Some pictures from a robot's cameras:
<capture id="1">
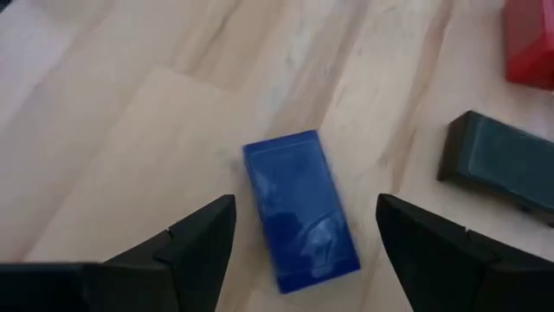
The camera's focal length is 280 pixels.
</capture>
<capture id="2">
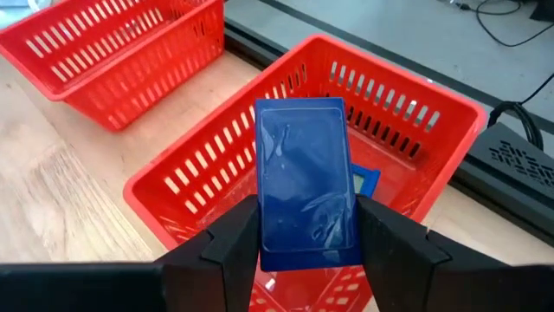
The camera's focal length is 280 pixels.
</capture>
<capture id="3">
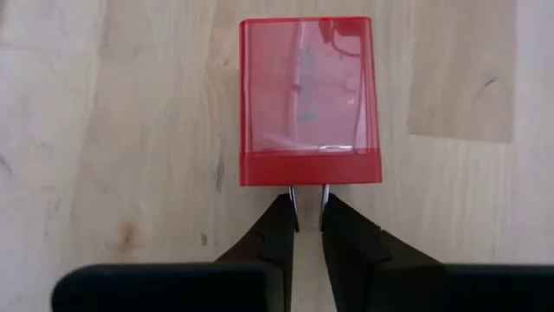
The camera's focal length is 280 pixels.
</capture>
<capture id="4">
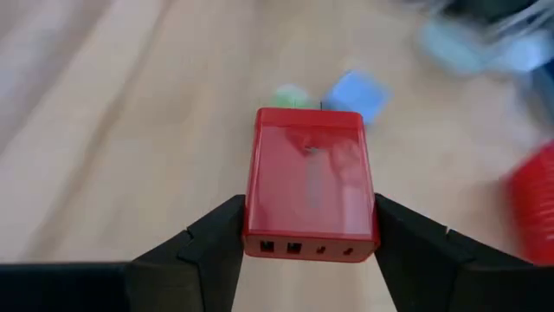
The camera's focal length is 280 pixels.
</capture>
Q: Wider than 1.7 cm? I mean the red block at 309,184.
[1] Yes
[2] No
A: [1] Yes
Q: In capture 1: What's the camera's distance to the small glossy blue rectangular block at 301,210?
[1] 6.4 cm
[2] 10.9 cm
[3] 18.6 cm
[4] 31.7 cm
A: [2] 10.9 cm
